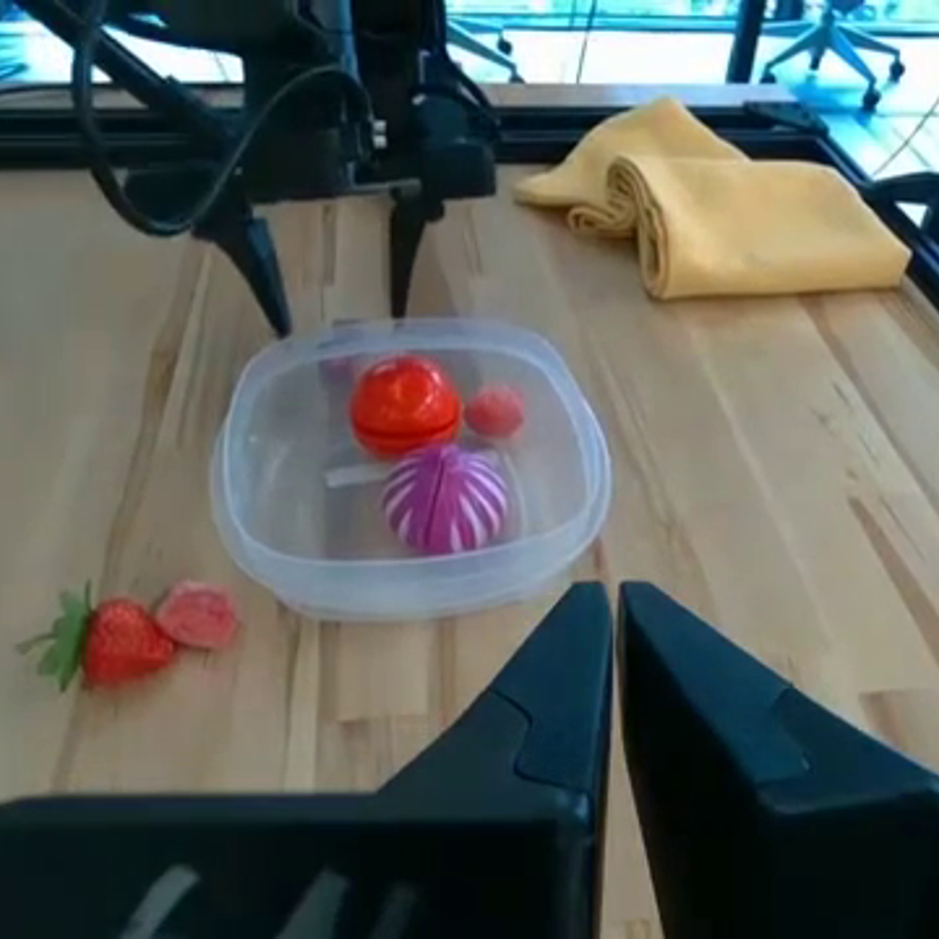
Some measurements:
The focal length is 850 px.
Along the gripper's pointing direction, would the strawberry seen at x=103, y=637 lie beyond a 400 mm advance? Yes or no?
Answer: no
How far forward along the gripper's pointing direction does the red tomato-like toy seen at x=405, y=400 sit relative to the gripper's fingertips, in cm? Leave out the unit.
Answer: 31.0
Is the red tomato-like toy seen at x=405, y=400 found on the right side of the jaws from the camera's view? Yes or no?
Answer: no
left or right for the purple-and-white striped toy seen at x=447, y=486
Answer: left
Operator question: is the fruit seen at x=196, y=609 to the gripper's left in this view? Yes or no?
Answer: yes
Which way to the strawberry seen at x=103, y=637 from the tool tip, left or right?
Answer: left
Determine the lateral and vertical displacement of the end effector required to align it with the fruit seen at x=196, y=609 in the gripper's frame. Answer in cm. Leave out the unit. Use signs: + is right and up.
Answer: [-15.4, -12.1]
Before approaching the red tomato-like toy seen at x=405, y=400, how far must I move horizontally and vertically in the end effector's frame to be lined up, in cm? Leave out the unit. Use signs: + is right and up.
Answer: [-7.8, -5.8]
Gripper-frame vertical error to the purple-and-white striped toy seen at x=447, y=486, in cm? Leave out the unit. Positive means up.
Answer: -8.7
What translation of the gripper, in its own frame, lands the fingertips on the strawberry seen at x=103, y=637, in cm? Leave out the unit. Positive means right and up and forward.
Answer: [-18.3, -12.1, 19.1]
